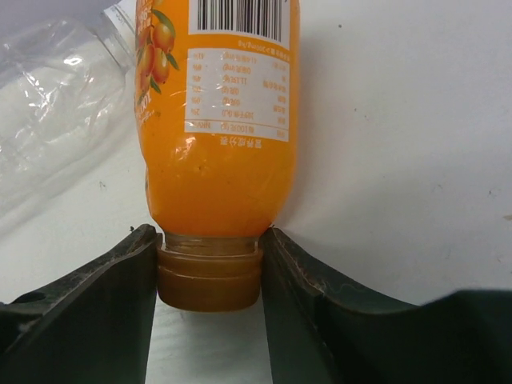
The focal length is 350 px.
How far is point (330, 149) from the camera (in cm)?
14.8
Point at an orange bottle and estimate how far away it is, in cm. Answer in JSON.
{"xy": [218, 46], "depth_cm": 10.3}
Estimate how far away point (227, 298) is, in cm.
11.3
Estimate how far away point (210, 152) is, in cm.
10.4
